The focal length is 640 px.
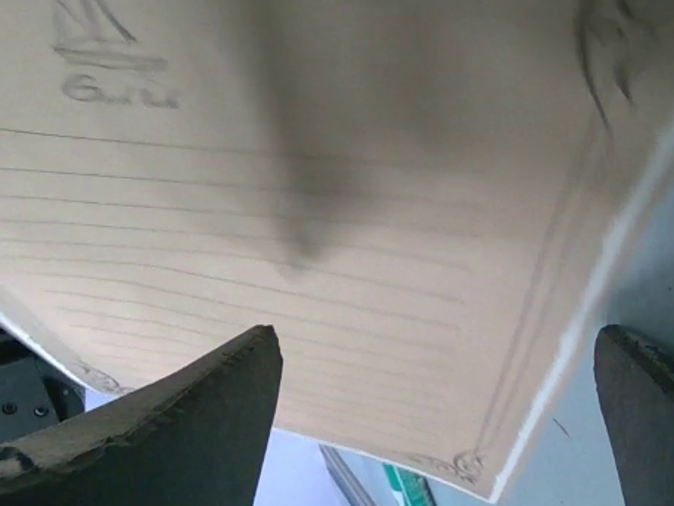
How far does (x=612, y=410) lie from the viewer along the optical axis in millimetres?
130

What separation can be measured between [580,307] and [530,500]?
0.358 ft

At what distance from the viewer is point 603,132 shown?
113 mm

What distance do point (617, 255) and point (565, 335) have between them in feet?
0.123

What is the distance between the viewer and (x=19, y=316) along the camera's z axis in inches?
10.06

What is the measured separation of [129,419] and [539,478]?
159 mm

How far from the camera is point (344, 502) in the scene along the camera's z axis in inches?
31.10

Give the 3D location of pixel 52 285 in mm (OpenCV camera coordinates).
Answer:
(-97, 11, 238)

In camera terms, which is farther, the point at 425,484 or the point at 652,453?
the point at 425,484

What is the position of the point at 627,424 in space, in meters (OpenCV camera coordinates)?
(0.058, 0.034, 0.119)

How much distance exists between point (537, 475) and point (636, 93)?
0.149 m

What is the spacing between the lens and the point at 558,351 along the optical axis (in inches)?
6.49

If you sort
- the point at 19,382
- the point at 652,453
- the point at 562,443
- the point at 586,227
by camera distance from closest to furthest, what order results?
the point at 652,453 → the point at 586,227 → the point at 562,443 → the point at 19,382

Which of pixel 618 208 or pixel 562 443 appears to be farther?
pixel 562 443

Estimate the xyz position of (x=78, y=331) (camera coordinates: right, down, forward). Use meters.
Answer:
(-0.094, 0.029, 0.251)

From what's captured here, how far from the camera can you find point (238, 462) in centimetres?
12.2

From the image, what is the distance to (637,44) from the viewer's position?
3.88 inches

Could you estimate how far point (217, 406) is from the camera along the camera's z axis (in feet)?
0.366

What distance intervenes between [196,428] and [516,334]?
3.86 inches

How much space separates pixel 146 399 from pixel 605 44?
0.309 ft

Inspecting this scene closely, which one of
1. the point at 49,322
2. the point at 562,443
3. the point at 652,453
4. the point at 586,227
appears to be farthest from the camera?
the point at 49,322

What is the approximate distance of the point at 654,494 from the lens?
0.338 ft

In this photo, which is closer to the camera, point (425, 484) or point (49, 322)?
point (49, 322)
